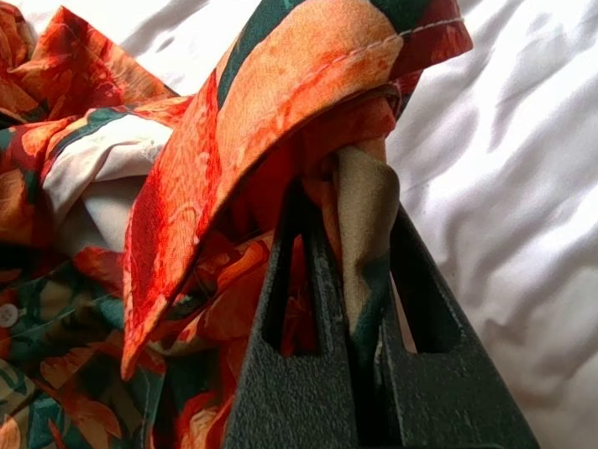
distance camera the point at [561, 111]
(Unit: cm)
30.7
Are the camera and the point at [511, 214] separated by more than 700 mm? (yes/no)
No
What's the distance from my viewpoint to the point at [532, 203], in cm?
30.5
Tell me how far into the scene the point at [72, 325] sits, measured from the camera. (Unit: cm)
31.1
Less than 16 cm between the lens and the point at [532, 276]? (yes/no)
No
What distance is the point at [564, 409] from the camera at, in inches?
11.3
